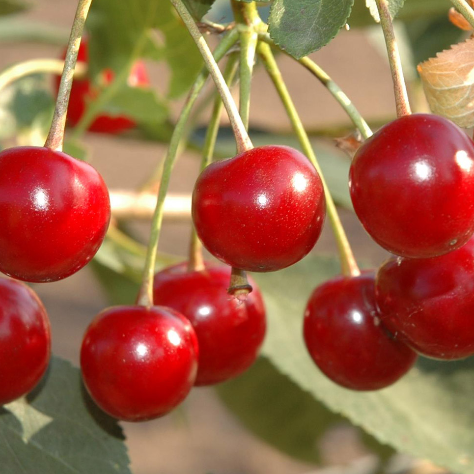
### what is distance between the yellowing leaf @ column 459, row 81 and the cherry stem @ column 169, row 163
I get 4.5 cm.

### From the image, estimate how long the cherry stem @ column 169, row 163 really is.
Around 4.3 cm long.

